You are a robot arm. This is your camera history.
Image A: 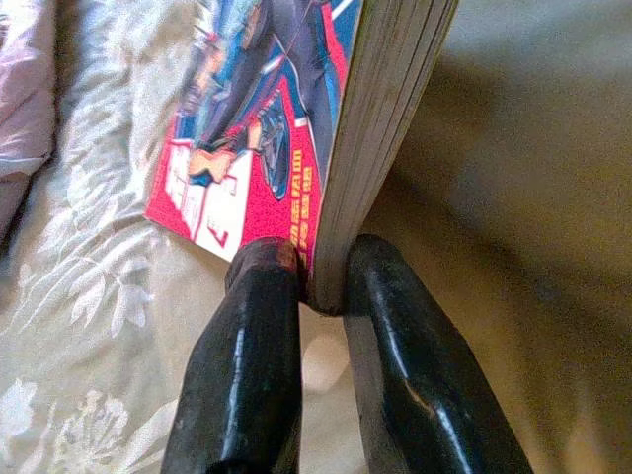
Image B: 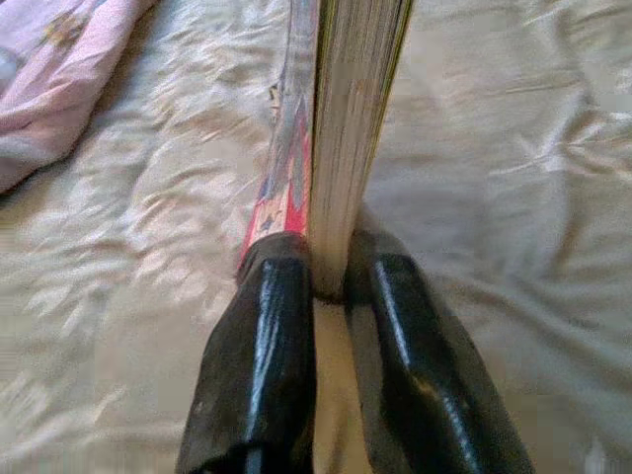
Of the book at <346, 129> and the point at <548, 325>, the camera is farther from the point at <548, 325>.
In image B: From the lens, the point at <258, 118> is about 15.2 inches away.
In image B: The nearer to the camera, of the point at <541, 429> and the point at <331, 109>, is the point at <331, 109>.
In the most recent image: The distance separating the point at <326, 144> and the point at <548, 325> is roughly 8.5 inches.
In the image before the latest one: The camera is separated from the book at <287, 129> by 4.6 inches.
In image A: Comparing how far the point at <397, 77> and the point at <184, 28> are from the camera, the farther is the point at <184, 28>.
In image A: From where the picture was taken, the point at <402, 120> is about 2.9 inches away.
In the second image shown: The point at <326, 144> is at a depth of 2.9 inches.
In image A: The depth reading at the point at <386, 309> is 2.6 inches.
